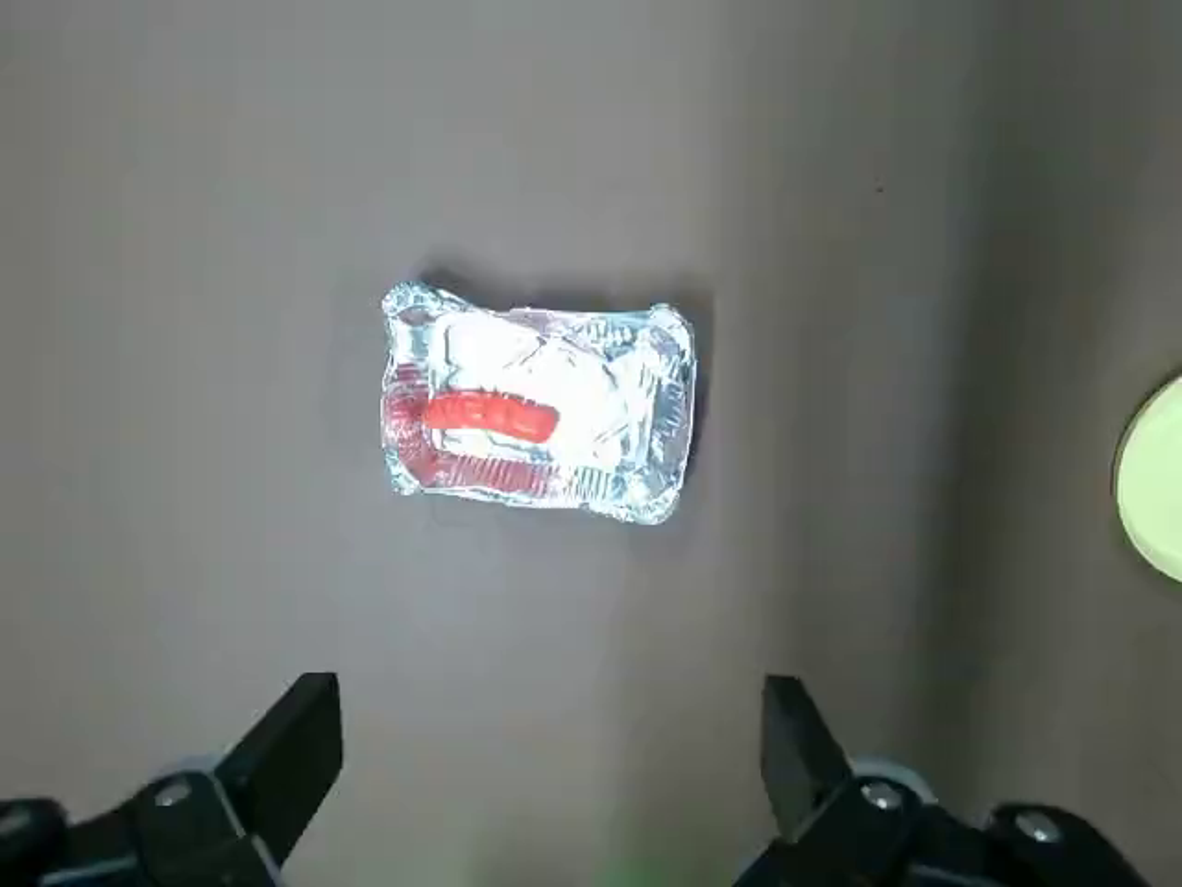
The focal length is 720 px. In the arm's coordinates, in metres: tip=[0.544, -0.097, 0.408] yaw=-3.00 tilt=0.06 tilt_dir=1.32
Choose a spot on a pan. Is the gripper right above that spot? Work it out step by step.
Pan: at (619, 414)
Where the gripper would land: (604, 423)
Offset right in the image ≈ 0.011 m
Offset up in the image ≈ 0.007 m
Image right, in the arm's axes = (cos(yaw), sin(yaw)) = (cos(-3.00), sin(-3.00)) = (-0.990, -0.141)
Image up, in the arm's axes = (-sin(yaw), cos(yaw)) = (0.141, -0.990)
Move = offset right × image right + offset up × image up = 0.011 × (-0.990, -0.141) + 0.007 × (0.141, -0.990) = (-0.010, -0.008) m
Target = tip + move = (0.544, -0.097) + (-0.010, -0.008) = (0.534, -0.105) m
Length of the move = √((-0.010)² + (-0.008)²) = 0.013 m
Lined up (within 0.02 m)? 0.013 < 0.02, so yes
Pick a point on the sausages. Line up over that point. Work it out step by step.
Sausages: at (490, 414)
Where the gripper would land: (604, 423)
Offset right in the image ≈ -0.087 m
Offset up in the image ≈ 0.006 m
Image right, in the arm's axes = (cos(yaw), sin(yaw)) = (cos(-3.00), sin(-3.00)) = (-0.990, -0.141)
Image up, in the arm's axes = (-sin(yaw), cos(yaw)) = (0.141, -0.990)
Move = offset right × image right + offset up × image up = -0.087 × (-0.990, -0.141) + 0.006 × (0.141, -0.990) = (0.087, 0.006) m
Target = tip + move = (0.544, -0.097) + (0.087, 0.006) = (0.631, -0.091) m
Length of the move = √(0.087² + 0.006²) = 0.087 m
Lined up before moving (within 0.02 m)? 0.087 ≥ 0.02, so no
